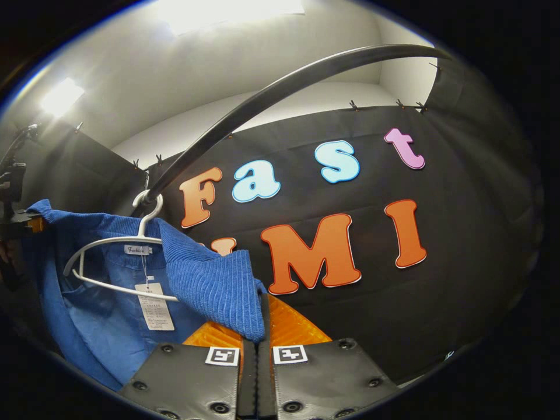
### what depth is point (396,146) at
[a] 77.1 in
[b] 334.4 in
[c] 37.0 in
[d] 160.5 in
c

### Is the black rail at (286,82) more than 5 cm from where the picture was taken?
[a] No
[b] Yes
b

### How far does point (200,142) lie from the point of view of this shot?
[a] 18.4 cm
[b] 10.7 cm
a

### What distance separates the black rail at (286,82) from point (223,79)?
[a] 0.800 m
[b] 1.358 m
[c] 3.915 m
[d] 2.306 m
d

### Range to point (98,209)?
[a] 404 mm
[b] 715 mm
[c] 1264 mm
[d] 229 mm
b

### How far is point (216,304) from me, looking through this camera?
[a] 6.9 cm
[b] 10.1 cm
b

